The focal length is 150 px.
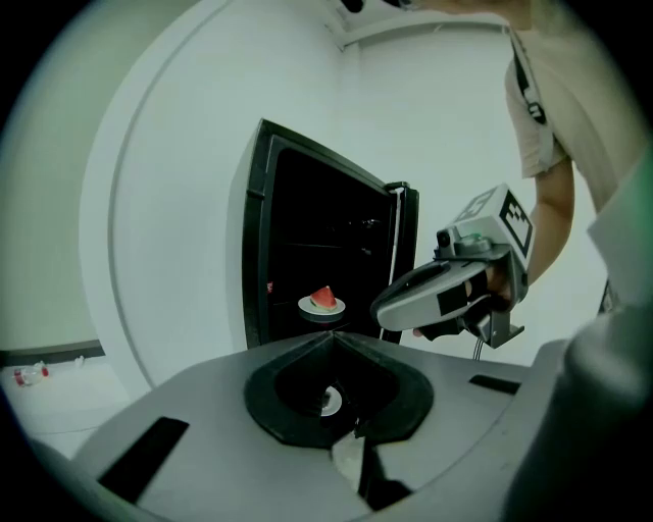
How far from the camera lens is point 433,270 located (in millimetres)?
149

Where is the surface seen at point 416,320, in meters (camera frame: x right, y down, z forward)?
(0.066, 0.046, 0.104)

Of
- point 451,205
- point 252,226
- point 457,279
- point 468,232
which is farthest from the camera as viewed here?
point 451,205

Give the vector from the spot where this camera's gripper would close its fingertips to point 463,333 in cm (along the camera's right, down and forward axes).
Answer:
(64.2, 30.9, 45.8)

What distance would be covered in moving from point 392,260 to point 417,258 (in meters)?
0.362

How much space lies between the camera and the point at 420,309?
102 mm

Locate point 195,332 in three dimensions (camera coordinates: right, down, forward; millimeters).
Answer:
(-419, 229, 362)

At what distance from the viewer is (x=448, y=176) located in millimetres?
568

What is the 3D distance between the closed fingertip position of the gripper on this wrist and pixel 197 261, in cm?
48.4

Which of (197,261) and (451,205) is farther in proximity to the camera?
(451,205)

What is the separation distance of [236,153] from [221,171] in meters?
0.084

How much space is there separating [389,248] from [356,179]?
0.672 feet

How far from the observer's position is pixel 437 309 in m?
0.098

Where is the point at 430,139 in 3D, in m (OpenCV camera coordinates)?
(0.509, -0.616, 0.584)

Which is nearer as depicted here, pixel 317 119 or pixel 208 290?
pixel 208 290

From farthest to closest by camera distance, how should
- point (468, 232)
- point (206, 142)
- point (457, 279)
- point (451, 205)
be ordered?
point (451, 205) > point (206, 142) > point (468, 232) > point (457, 279)

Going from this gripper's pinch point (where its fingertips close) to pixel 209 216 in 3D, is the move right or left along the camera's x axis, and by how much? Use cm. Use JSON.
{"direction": "left", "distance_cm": 37.2}

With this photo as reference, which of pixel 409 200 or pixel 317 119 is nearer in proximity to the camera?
pixel 409 200

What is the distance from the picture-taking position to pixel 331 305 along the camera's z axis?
44.5cm

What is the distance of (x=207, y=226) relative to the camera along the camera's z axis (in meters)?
0.388

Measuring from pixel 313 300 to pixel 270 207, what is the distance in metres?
0.353

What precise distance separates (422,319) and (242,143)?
2.173ft

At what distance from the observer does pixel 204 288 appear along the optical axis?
1.292 ft

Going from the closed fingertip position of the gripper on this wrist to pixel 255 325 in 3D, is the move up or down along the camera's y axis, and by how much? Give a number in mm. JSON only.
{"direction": "down", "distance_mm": 37}

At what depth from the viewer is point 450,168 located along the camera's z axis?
0.557 m

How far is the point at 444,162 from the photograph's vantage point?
56.7cm

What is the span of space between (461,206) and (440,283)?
73.2cm
